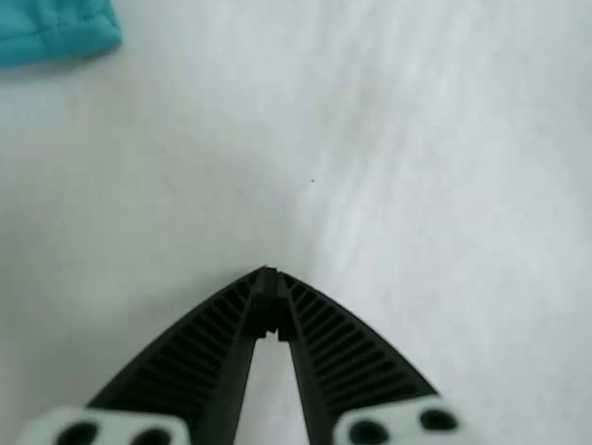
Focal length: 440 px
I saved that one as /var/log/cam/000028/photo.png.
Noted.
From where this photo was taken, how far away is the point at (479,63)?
0.119 meters
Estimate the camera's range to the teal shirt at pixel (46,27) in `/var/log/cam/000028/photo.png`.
0.121 meters
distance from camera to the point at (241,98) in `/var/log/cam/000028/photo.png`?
0.129 meters
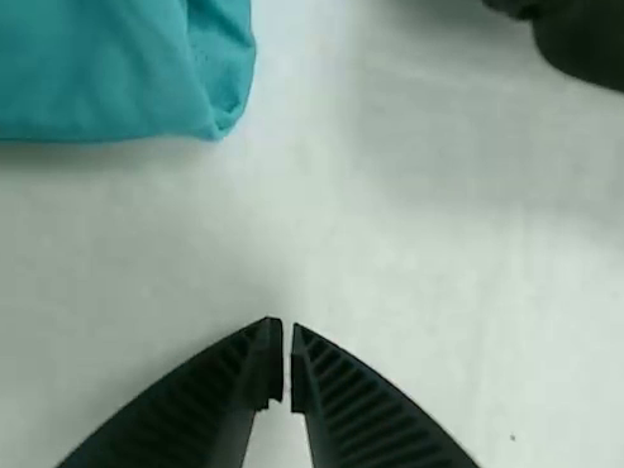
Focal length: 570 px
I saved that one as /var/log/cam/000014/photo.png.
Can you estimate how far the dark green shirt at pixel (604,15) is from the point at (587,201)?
0.056 meters
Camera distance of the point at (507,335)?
0.132 meters
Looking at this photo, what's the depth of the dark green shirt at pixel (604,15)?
0.087 meters
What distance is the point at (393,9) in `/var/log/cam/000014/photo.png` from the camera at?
0.128 meters
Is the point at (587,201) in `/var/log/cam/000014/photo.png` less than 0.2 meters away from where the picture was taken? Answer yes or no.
yes
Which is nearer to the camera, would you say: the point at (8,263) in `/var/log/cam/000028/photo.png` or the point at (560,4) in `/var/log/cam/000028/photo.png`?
the point at (560,4) in `/var/log/cam/000028/photo.png`
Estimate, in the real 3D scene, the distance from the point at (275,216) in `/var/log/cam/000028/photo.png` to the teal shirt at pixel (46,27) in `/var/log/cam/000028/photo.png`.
0.082 meters
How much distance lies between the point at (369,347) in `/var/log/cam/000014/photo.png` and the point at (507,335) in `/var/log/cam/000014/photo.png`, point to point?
0.033 meters
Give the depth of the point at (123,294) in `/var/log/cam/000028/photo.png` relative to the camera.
0.141 meters
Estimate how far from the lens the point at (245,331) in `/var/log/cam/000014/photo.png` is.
0.118 meters
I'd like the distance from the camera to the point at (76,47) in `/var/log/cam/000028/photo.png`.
0.126 meters
